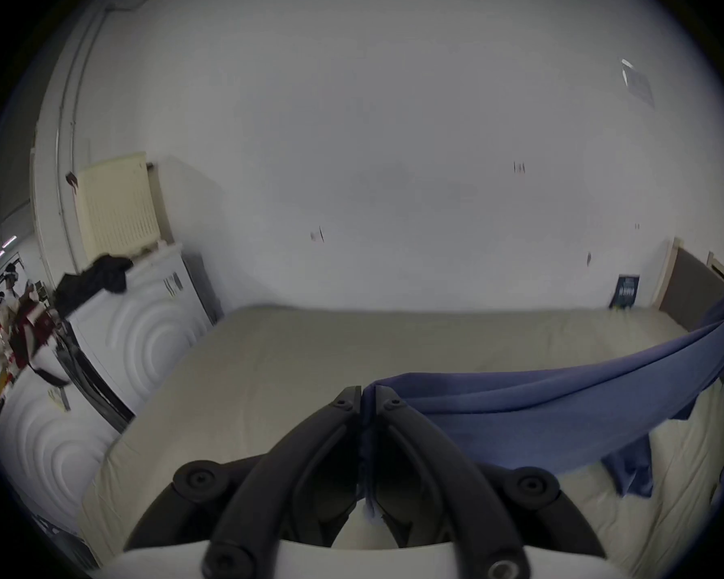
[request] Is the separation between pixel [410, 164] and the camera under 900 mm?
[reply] yes
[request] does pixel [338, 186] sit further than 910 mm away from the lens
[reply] no
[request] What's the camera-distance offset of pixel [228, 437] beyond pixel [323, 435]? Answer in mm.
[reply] 308
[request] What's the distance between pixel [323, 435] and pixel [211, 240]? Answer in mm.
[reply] 1047
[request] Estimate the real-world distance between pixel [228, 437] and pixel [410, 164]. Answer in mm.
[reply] 817
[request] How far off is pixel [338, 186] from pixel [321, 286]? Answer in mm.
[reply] 361
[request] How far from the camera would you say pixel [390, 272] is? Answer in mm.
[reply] 745
